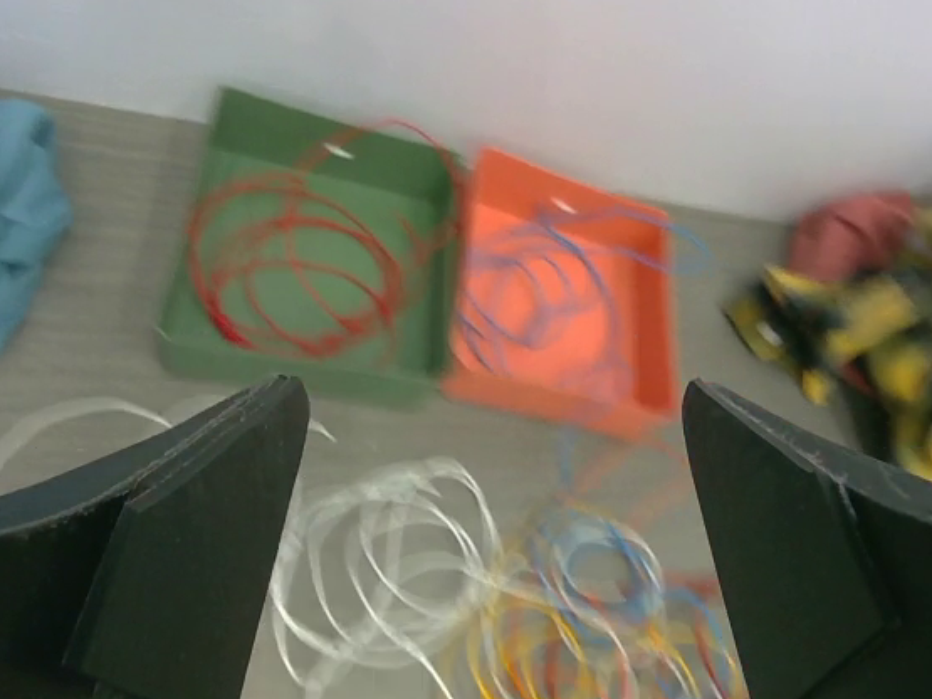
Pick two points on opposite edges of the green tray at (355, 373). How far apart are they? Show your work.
Real span ≈ 19.2 cm
Edges: (189, 226), (452, 295)
Span in pixels = √((452 − 189)² + (295 − 226)²) = 272 px
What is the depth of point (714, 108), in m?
0.581
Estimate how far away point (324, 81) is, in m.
0.502
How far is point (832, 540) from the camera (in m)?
0.084
